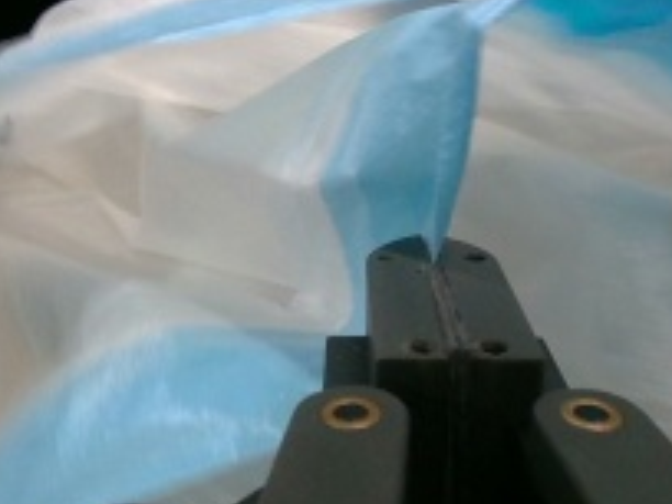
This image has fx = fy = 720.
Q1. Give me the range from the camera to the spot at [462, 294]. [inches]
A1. 3.7 inches.

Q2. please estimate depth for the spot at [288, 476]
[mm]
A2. 61 millimetres.

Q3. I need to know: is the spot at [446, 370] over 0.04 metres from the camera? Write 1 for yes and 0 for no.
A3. 1

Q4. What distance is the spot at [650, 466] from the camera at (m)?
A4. 0.061 metres.

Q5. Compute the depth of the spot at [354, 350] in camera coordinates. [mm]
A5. 92 millimetres.

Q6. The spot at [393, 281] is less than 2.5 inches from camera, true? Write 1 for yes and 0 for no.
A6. 0

